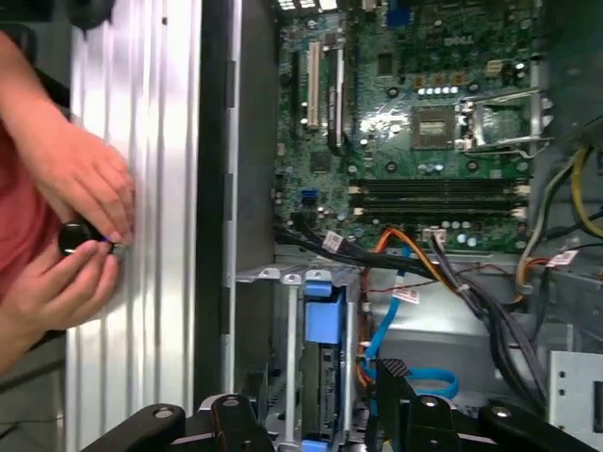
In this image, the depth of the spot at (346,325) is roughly 25.4 centimetres.
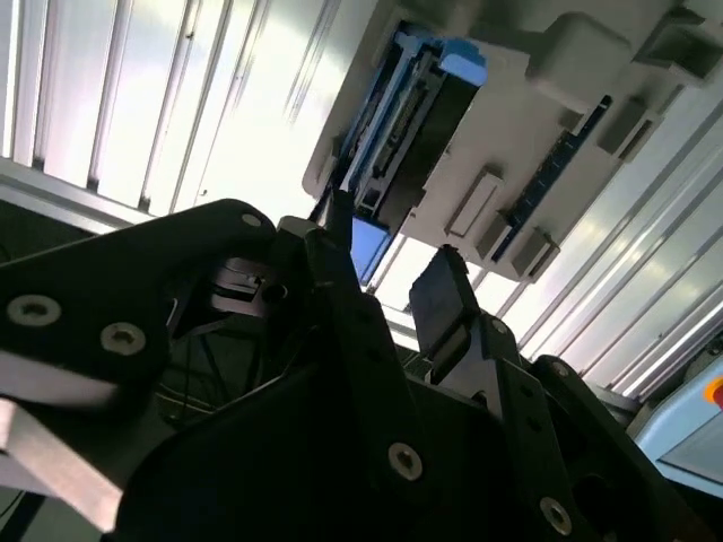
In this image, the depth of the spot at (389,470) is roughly 6.0 centimetres.
